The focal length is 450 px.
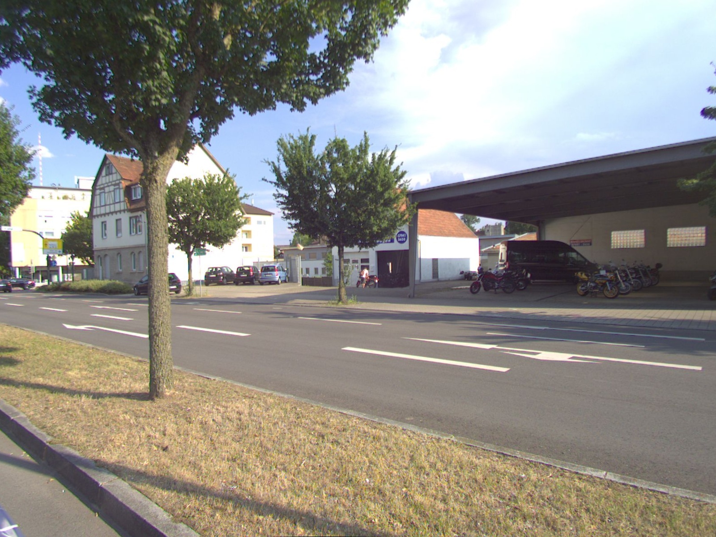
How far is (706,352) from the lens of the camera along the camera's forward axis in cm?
801

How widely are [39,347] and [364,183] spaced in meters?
12.7

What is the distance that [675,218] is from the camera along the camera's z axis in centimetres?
3126

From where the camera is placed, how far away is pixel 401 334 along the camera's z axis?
10407mm

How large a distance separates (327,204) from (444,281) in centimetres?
1817

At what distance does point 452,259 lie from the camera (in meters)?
36.7

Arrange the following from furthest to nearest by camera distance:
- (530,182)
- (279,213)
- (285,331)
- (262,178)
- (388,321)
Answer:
(279,213)
(262,178)
(530,182)
(388,321)
(285,331)

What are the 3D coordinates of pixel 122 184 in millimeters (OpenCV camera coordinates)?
(-20141, -6985, 36896)

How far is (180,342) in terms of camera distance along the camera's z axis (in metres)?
9.31

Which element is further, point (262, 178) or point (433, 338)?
point (262, 178)

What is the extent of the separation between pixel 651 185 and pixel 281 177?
690 inches

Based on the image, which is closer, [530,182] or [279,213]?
[530,182]

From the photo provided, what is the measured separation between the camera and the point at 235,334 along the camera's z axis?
10.6 metres

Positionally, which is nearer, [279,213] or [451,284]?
[279,213]

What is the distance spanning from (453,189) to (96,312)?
15950 mm

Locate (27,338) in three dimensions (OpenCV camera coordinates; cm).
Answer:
(-717, 147, 922)

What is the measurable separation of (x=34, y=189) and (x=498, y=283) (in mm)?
18665

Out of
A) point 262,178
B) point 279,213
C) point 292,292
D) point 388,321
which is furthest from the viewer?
point 292,292

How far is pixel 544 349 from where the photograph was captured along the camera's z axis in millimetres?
8289

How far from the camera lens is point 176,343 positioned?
30.1ft

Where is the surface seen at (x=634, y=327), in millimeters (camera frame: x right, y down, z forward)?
(6729, 1394, 11432)

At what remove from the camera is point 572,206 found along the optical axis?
2799 cm

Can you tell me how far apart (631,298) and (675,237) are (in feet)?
56.9
